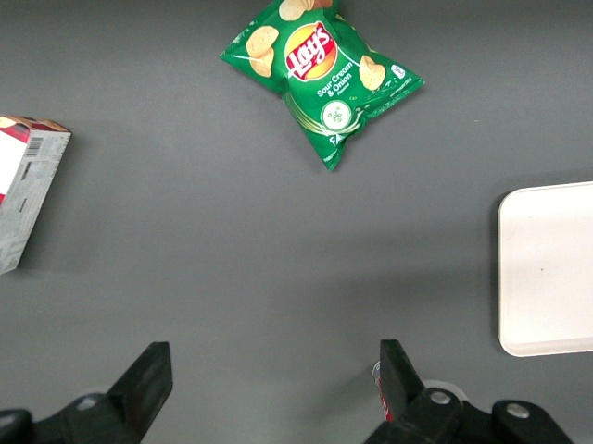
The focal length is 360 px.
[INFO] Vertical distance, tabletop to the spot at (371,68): 0.06 metres
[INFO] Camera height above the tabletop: 0.53 metres
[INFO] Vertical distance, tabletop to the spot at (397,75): 0.05 metres
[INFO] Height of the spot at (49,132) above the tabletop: 0.05 metres
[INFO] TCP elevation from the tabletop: 0.38 metres
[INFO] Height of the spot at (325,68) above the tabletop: 0.07 metres
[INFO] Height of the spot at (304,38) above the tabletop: 0.07 metres
